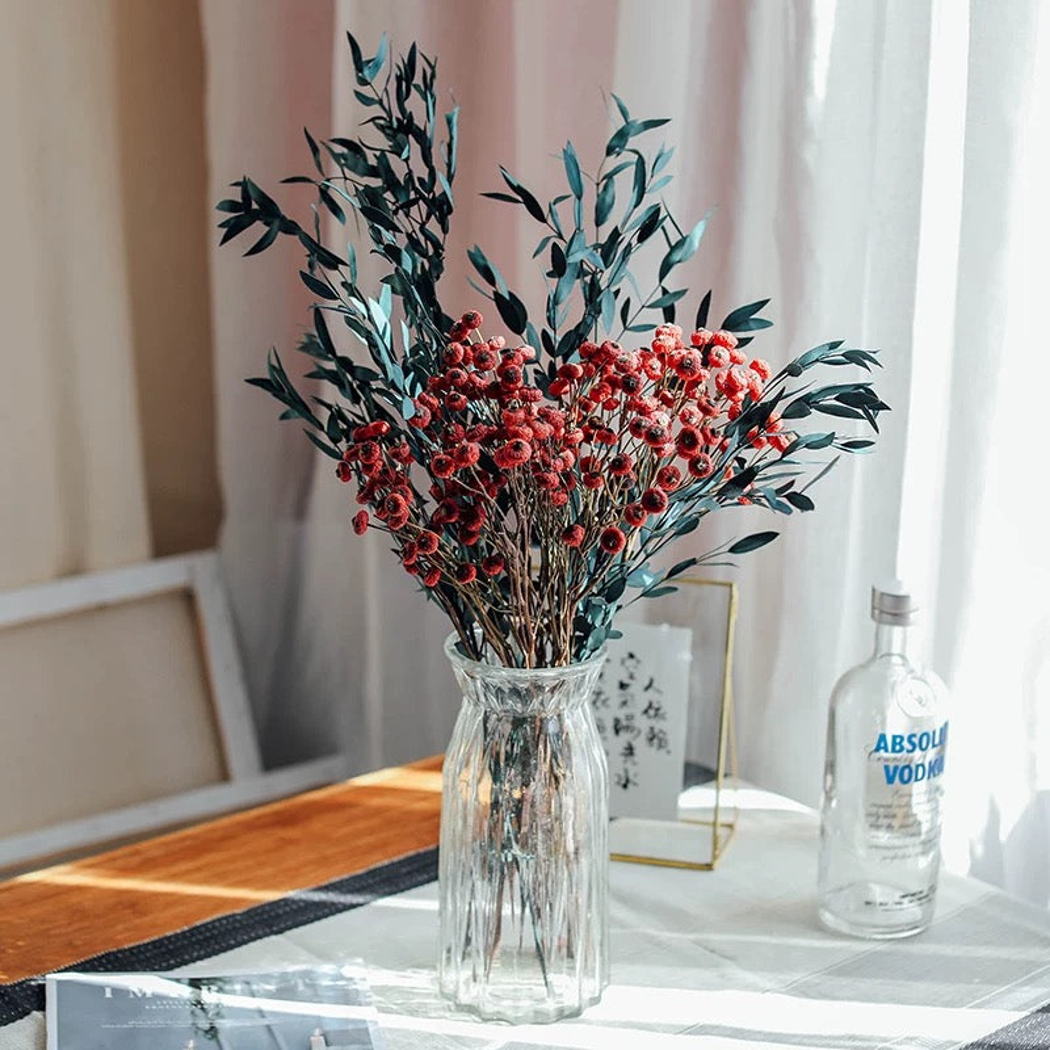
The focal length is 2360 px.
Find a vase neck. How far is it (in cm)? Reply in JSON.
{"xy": [528, 688], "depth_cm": 145.0}
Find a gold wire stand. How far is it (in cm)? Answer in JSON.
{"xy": [722, 768], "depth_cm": 174.2}
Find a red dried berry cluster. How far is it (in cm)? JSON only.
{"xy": [554, 444], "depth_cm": 138.7}
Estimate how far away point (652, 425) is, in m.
1.352
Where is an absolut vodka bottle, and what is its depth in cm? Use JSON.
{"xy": [882, 785], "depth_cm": 159.4}
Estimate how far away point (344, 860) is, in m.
1.728
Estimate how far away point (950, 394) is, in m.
1.712
